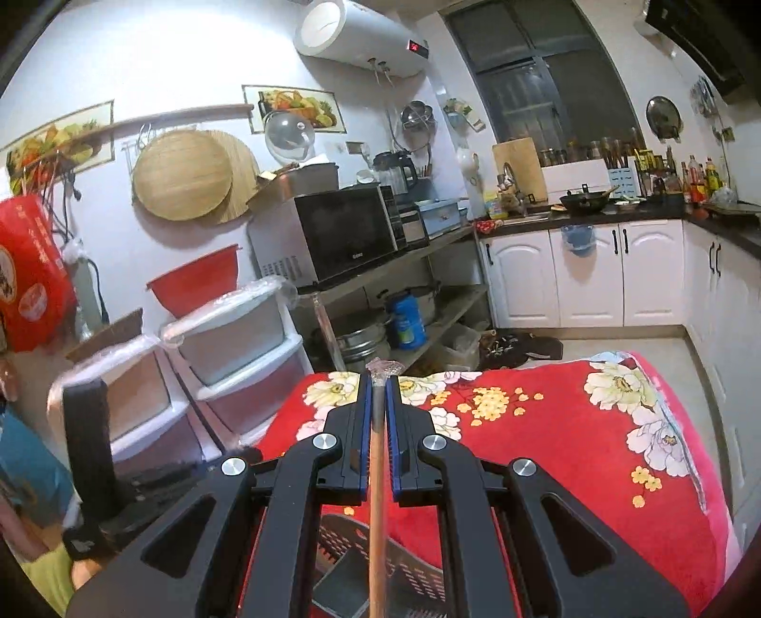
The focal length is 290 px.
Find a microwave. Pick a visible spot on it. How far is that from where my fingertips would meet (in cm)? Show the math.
Where the fingertips would meet: pixel (380, 392), depth ≈ 12.9 cm
Microwave: pixel (321, 239), depth ≈ 81.4 cm
Ahead = object depth − fingertip depth = 81.4 − 12.9 = 68.5 cm
Right of the fingertips ≈ -16.4 cm
Down from the fingertips ≈ -24.7 cm
Distance = √(ahead² + right² + down²) = √(68.5² + (-16.4)² + (-24.7)²) = 74.6 cm
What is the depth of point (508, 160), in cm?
169.1
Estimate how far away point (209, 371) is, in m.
0.61
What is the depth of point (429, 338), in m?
1.18
